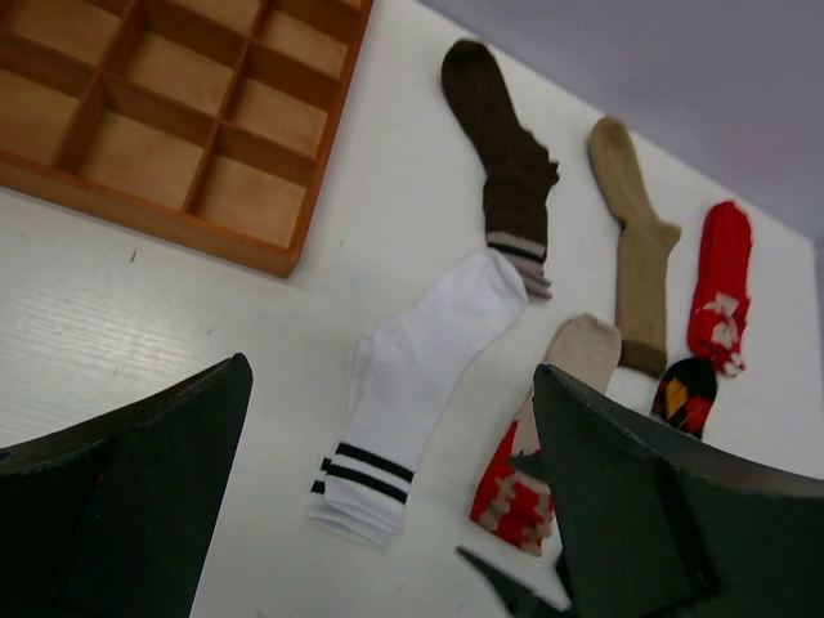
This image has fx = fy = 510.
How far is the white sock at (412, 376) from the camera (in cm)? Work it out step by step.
Physical span ≈ 28.3 cm
Edges: (329, 526), (484, 249)
Span in pixels = √((484 − 329)² + (526 − 249)²) = 317 px
Distance from the camera = focal length × physical span / span in pixels = 510 × 28.3 / 317 = 45.5 cm
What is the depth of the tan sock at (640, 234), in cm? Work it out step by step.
Physical span ≈ 30.3 cm
Edges: (624, 125), (662, 372)
Span in pixels = √((662 − 624)² + (372 − 125)²) = 250 px
Distance from the camera = focal length × physical span / span in pixels = 510 × 30.3 / 250 = 61.8 cm
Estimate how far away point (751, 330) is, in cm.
68.1
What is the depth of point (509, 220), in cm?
53.0
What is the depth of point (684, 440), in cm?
9.1
